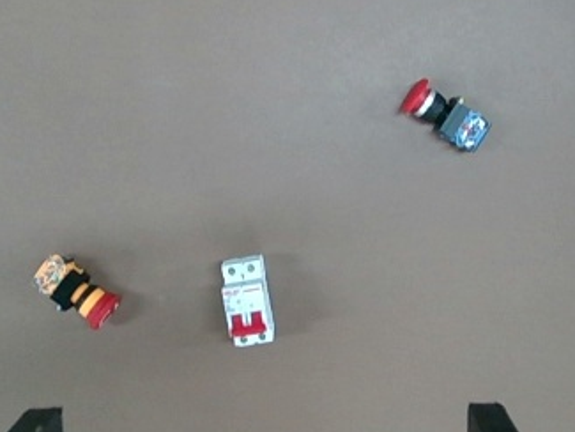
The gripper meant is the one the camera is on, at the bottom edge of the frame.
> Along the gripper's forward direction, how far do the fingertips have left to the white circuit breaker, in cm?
Roughly 42.8 cm.
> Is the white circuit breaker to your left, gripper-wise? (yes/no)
Yes.
